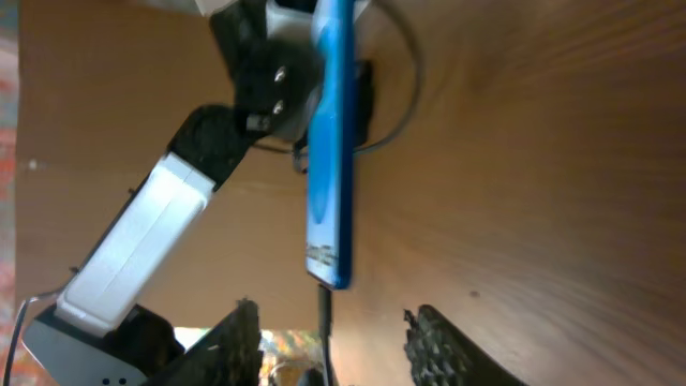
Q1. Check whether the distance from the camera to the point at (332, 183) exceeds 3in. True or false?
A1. true

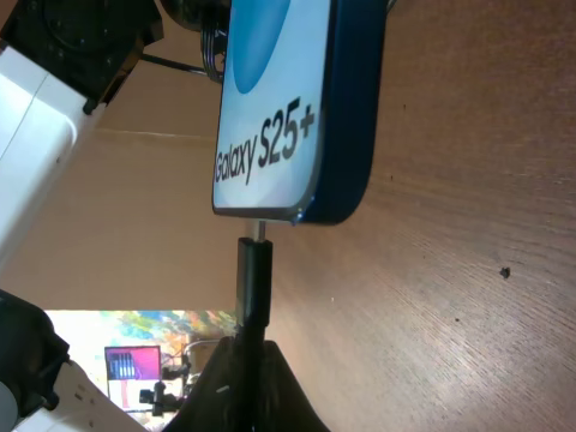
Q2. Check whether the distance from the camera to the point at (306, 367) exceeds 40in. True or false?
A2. false

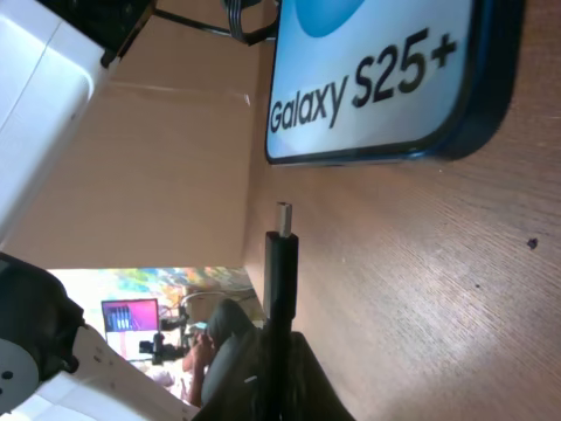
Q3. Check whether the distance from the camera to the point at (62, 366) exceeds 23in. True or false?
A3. false

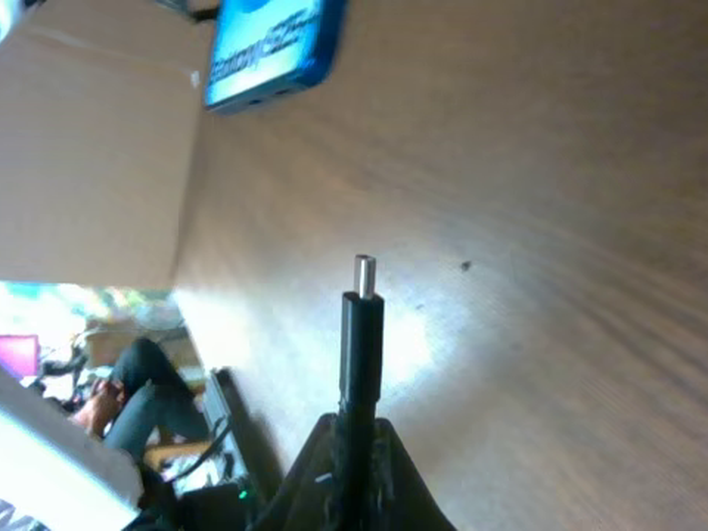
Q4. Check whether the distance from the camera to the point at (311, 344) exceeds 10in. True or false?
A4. true

